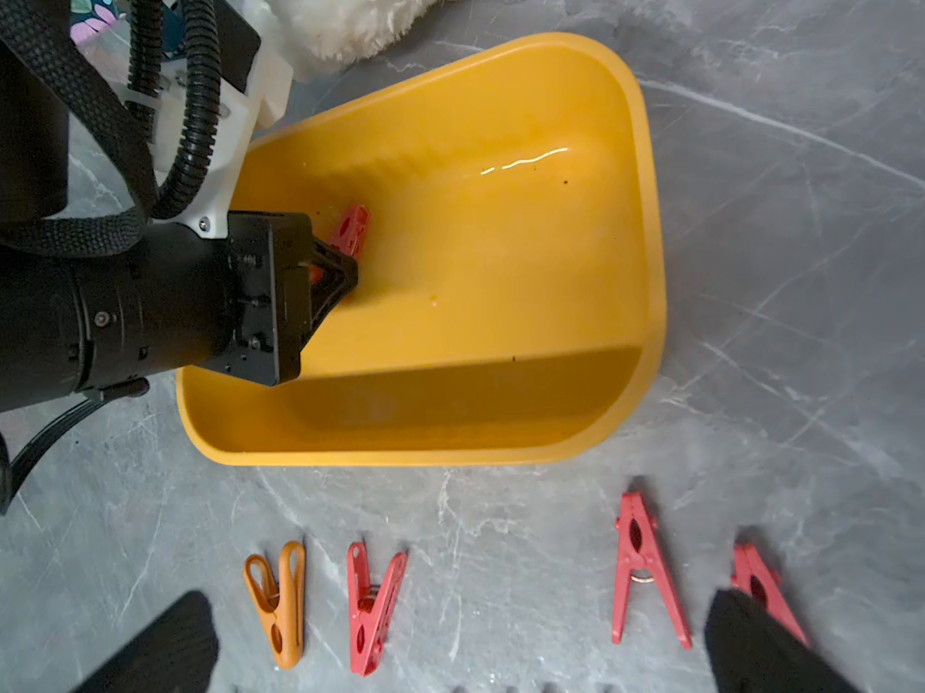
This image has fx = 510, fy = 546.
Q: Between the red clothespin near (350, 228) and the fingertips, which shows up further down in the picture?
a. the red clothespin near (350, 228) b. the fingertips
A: b
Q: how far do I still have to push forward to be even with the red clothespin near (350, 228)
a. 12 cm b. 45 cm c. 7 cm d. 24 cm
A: d
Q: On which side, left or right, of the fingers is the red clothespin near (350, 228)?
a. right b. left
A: b
